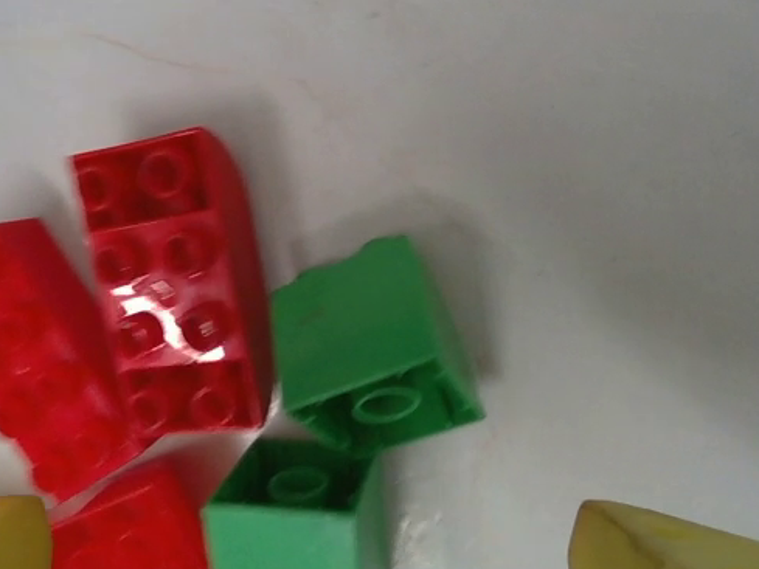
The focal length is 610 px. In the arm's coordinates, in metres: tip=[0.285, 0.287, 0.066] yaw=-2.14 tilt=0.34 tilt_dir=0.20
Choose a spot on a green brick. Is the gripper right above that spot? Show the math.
Green brick: pixel (376, 375)
Going straight down, the gripper lands at: (351, 436)
Offset right in the image ≈ 0.007 m
Offset up in the image ≈ 0.019 m
Image right, in the arm's axes = (cos(yaw), sin(yaw)) = (cos(-2.14), sin(-2.14)) = (-0.539, -0.842)
Image up, in the arm's axes = (-sin(yaw), cos(yaw)) = (0.842, -0.539)
Move = offset right · image right + offset up · image up = 0.007 · (-0.539, -0.842) + 0.019 · (0.842, -0.539) = (0.012, -0.016) m
New position = tip + move = (0.285, 0.287) + (0.012, -0.016) = (0.297, 0.271) m
Length of the move = √(0.012² + (-0.016)²) = 0.02000 m
Lined up (within 0.02 m)? 0.02000 ≥ 0.02, so no
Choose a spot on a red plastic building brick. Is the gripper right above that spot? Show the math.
Red plastic building brick: pixel (169, 220)
Going straight down, the gripper lands at: (351, 436)
Offset right in the image ≈ -0.037 m
Offset up in the image ≈ 0.044 m
Image right, in the arm's axes = (cos(yaw), sin(yaw)) = (cos(-2.14), sin(-2.14)) = (-0.539, -0.842)
Image up, in the arm's axes = (-sin(yaw), cos(yaw)) = (0.842, -0.539)
Move = offset right · image right + offset up · image up = -0.037 · (-0.539, -0.842) + 0.044 · (0.842, -0.539) = (0.057, 0.007) m
New position = tip + move = (0.285, 0.287) + (0.057, 0.007) = (0.342, 0.294) m
Length of the move = √(0.057² + 0.007²) = 0.057 m
Lined up (within 0.02 m)? 0.057 ≥ 0.02, so no
